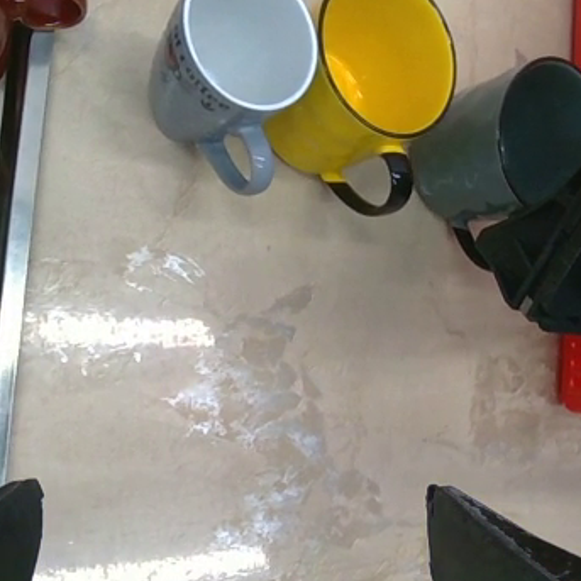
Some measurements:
[request] If the yellow mug located at <385, 63> were shoved sideways into the grey mug located at <241, 55>, which side of the yellow mug located at <385, 63> would take the hit, left or right, as the camera sees it?
[reply] Left
[request] To slide the grey mug located at <241, 55> toward the yellow mug located at <385, 63>, which way should I push it, right or left, from the camera's view?
[reply] Right
[request] Which way, left or right, is the wrong direction to pan the camera to centre the dark mug located at <503, 136>?
[reply] Left
